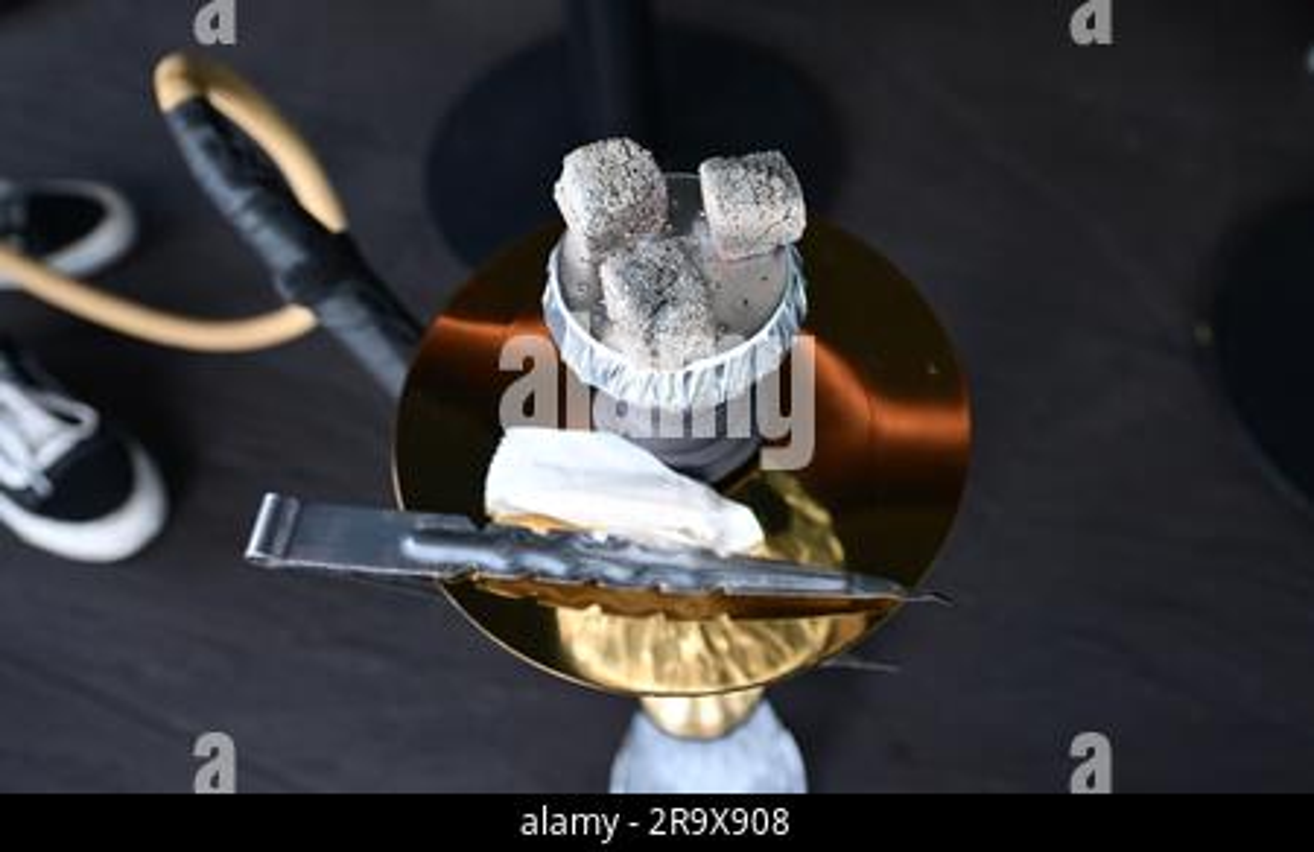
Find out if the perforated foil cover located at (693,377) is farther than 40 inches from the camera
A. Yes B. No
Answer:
B
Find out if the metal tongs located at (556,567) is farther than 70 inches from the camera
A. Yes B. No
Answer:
B
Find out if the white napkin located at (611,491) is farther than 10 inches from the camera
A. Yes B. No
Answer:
A
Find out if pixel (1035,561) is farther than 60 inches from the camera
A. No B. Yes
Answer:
A
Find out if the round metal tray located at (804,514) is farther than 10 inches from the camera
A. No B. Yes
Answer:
B
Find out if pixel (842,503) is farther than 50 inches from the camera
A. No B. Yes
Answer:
A
